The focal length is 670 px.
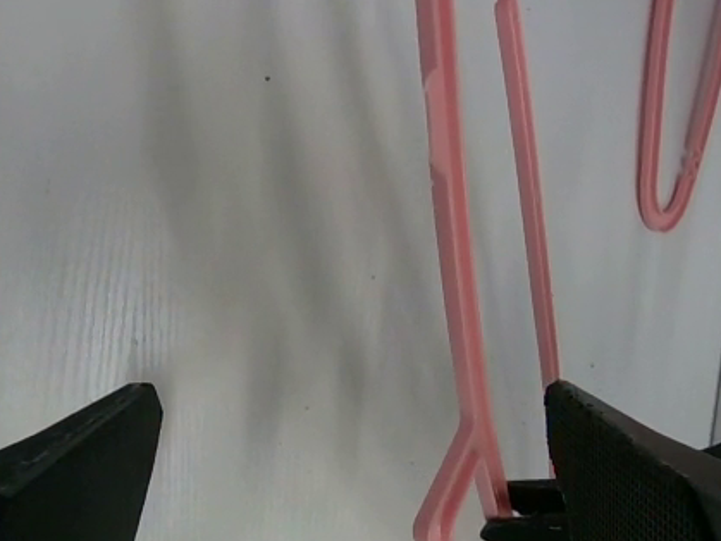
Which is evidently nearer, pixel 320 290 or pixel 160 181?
pixel 160 181

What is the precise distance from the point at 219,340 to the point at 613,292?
0.331 metres

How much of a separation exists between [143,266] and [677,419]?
1.702 ft

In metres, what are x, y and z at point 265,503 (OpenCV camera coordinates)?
(-0.044, 0.109, 0.308)

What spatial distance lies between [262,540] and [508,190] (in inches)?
9.57

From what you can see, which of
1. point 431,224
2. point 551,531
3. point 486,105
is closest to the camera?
point 551,531

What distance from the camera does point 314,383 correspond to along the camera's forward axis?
0.322 metres

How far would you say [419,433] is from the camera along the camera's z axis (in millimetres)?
374

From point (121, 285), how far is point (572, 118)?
0.318 meters

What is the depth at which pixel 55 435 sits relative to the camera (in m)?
0.108

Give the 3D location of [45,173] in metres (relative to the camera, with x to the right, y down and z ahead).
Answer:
(-0.111, -0.034, 0.236)

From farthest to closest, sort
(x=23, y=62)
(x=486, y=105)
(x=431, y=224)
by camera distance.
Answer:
(x=486, y=105) > (x=431, y=224) > (x=23, y=62)

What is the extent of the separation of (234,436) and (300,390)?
0.039 meters

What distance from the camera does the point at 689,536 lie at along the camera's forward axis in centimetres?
8.3

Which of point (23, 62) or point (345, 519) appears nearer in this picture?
point (23, 62)

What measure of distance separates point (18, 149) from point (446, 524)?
0.634 ft

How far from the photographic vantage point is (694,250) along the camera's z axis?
0.592m

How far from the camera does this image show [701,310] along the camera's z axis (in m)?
0.612

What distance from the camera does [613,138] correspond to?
0.486 m

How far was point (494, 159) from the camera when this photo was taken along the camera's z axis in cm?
40.0

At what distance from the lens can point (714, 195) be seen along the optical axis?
1.998 ft

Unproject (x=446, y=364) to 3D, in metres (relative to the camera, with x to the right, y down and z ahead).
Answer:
(0.049, 0.054, 0.385)

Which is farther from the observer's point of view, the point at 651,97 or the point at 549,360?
the point at 651,97
